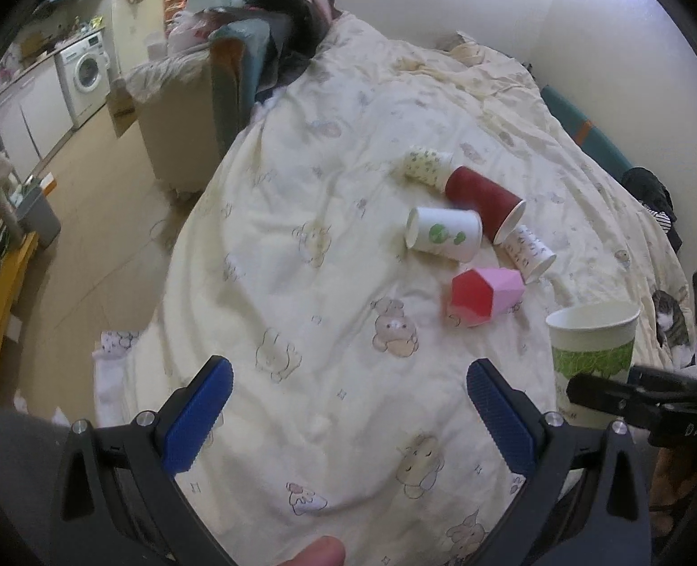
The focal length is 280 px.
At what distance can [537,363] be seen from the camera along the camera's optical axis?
0.293 m

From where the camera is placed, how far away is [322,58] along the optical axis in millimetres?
643

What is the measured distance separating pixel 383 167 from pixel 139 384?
1.445ft

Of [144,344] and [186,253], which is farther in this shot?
[186,253]

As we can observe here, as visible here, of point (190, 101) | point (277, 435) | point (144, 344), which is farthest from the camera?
point (190, 101)

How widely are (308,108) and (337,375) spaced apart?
432 mm

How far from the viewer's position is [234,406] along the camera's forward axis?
0.186 m

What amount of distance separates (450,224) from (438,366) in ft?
0.533

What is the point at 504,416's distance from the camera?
72 mm

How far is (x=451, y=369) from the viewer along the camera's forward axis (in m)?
0.269

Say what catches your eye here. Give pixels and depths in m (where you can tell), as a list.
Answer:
- cream cartoon-print quilt [329,271]: 0.304 m
- washing machine [85,77]

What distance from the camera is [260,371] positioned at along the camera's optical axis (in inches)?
8.41

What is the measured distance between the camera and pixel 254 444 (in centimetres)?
17.0

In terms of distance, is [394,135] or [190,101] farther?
[190,101]

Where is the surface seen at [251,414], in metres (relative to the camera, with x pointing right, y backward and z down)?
(-0.075, -0.186, 0.102)

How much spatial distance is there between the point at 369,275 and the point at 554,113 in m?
1.540

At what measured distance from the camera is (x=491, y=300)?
0.268 m

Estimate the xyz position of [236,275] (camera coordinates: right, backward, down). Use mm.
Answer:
(-99, -232, -7)
